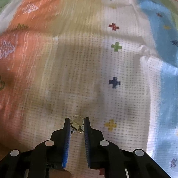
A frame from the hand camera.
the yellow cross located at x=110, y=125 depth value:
134 millimetres.
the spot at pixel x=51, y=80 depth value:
150 millimetres.
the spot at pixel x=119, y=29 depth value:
178 millimetres.
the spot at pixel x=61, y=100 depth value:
143 millimetres.
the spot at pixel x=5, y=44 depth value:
155 millimetres.
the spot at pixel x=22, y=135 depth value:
127 millimetres.
